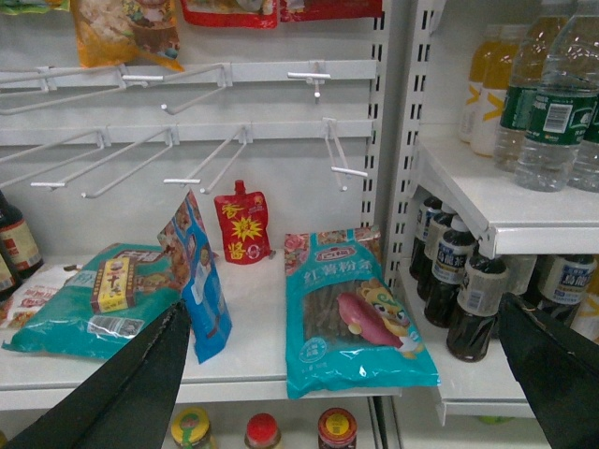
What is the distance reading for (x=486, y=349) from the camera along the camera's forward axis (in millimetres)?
610

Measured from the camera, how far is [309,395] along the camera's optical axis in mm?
515

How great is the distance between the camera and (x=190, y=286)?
486 millimetres

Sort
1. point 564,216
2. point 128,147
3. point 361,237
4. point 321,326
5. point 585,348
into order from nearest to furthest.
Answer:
1. point 585,348
2. point 564,216
3. point 321,326
4. point 128,147
5. point 361,237

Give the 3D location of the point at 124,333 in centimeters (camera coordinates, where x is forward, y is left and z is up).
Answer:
(53.3, 25.9, -14.1)

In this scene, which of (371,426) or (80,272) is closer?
(80,272)

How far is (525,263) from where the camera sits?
0.577 metres

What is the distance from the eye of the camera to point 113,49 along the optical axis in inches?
22.31

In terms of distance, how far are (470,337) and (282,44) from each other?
1.850ft

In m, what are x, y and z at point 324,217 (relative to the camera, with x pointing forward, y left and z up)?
(0.798, -0.037, 0.036)

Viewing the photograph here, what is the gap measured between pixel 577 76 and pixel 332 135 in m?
0.368

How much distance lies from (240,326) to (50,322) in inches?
10.77

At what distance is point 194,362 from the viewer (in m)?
0.553

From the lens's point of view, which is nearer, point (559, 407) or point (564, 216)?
point (559, 407)

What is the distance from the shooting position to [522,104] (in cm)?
48.8

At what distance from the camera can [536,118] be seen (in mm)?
448

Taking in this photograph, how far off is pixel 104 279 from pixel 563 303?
72.8 cm
